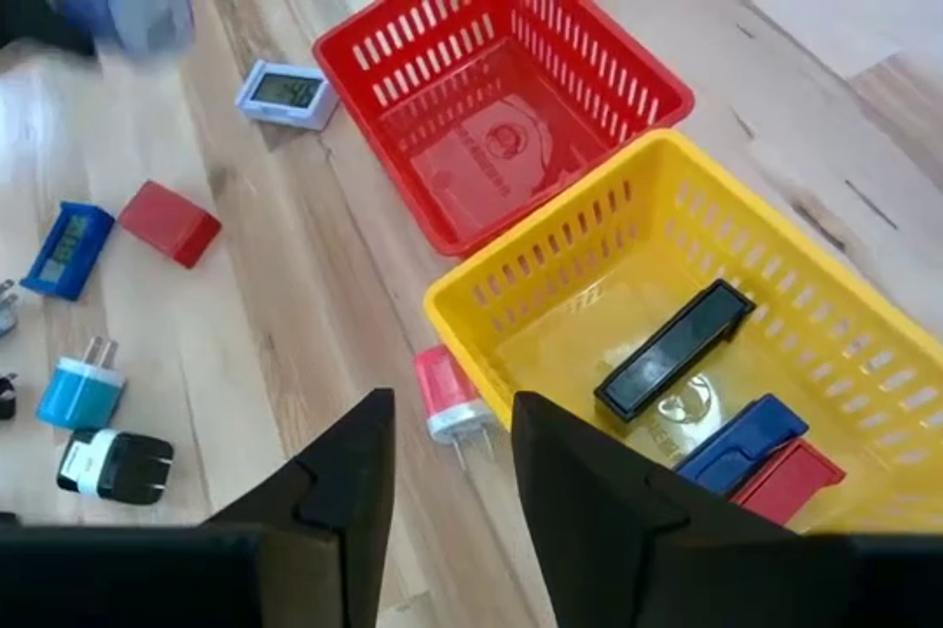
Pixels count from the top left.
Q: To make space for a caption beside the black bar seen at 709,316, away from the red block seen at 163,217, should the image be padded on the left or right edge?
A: right
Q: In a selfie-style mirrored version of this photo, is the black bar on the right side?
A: no
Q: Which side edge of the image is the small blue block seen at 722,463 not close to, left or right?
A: left
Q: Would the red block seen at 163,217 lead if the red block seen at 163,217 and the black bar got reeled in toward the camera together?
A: no
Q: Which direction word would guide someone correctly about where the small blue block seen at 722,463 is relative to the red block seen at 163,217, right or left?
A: right
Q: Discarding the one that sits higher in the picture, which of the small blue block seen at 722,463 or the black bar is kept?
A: the small blue block
